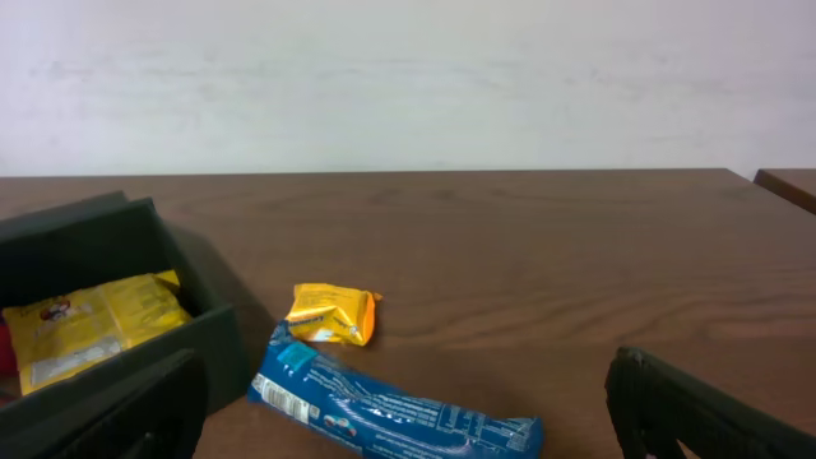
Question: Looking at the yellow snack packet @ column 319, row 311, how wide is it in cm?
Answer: Approximately 4.1 cm

